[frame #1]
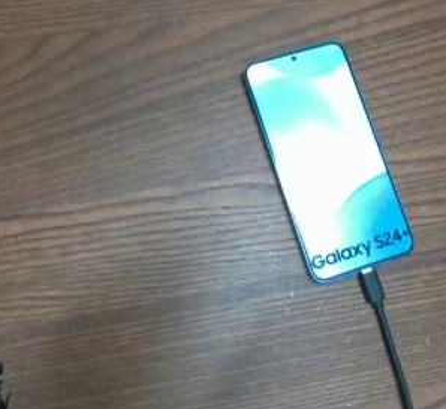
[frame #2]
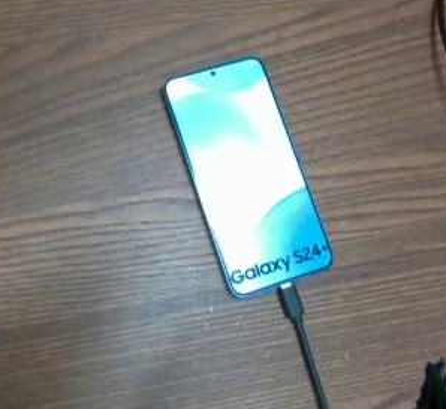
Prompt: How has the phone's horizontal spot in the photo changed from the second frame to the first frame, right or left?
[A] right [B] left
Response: A

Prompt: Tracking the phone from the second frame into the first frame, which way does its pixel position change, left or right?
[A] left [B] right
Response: B

